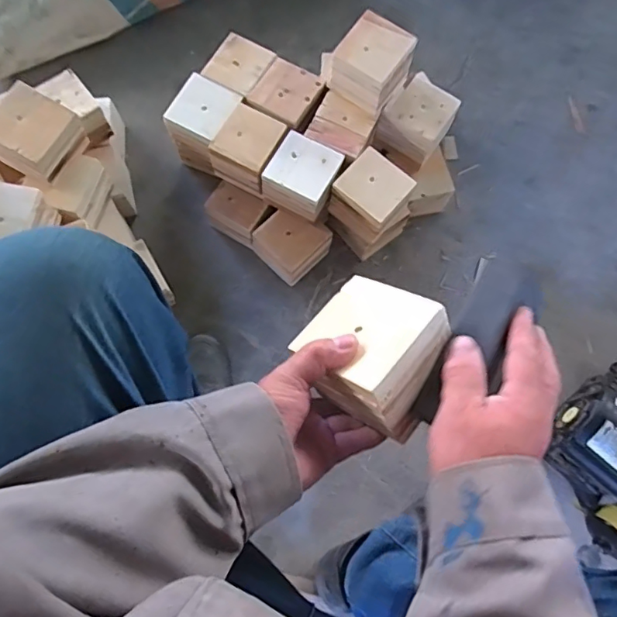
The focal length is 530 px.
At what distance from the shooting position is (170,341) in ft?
1.412

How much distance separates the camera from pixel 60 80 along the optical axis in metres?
0.859

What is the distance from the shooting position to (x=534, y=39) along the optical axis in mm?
1088

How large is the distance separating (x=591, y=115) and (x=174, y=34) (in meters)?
0.831

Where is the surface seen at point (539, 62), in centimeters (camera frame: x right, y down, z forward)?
(46.6, -49.6, 105.9)

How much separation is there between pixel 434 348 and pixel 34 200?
567mm

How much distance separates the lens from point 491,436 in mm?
342

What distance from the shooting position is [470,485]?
33.5cm

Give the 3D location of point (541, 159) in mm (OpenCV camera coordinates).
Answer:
(437, -280, 985)

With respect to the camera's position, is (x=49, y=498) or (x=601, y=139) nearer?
(x=49, y=498)

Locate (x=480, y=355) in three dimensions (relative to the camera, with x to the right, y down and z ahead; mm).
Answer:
(128, 35, 389)

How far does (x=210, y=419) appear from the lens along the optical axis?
35.5 cm

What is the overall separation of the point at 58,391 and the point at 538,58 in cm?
110.5

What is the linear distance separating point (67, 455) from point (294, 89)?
676 millimetres

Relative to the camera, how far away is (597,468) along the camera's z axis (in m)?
0.720

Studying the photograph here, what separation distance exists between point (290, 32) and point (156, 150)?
0.376 m

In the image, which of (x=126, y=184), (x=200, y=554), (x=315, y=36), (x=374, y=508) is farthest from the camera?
(x=315, y=36)

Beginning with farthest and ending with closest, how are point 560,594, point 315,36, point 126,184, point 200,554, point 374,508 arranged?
point 315,36 → point 126,184 → point 374,508 → point 200,554 → point 560,594

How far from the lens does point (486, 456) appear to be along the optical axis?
33.9cm

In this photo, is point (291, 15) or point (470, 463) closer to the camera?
point (470, 463)

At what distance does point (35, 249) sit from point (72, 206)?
44.5 cm

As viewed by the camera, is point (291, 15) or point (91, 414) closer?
point (91, 414)

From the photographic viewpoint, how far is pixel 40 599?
0.926 ft
